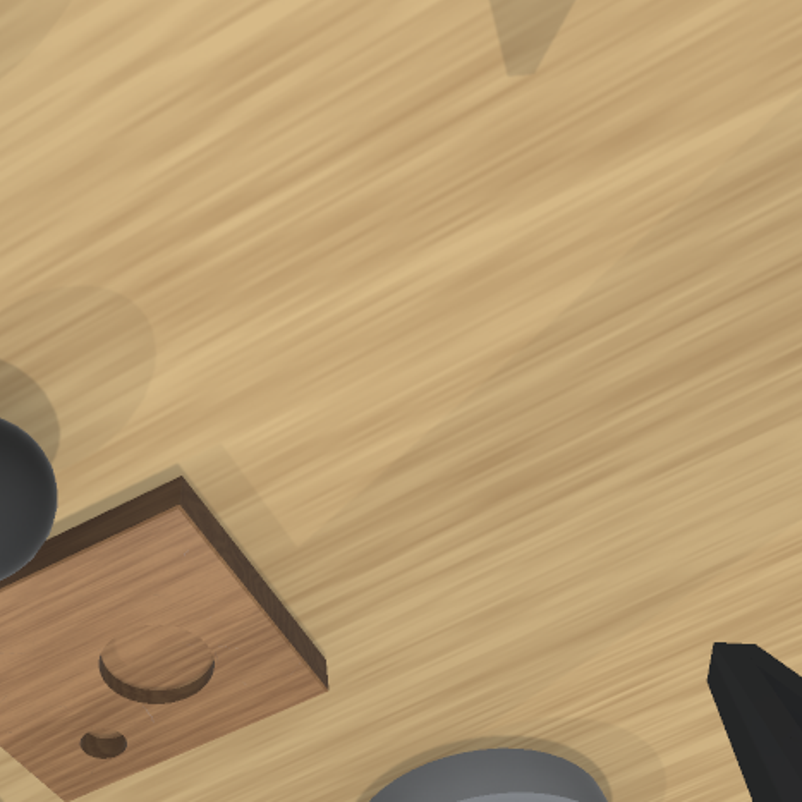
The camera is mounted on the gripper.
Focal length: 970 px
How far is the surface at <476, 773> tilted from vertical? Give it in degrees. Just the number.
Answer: 4
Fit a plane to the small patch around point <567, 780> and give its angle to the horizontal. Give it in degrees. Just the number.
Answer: 86
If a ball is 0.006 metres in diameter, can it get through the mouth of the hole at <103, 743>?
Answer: yes
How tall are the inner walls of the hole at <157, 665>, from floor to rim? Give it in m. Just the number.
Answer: 0.004
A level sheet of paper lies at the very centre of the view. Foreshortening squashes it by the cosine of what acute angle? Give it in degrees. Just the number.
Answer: 34
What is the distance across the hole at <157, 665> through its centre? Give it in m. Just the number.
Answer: 0.024
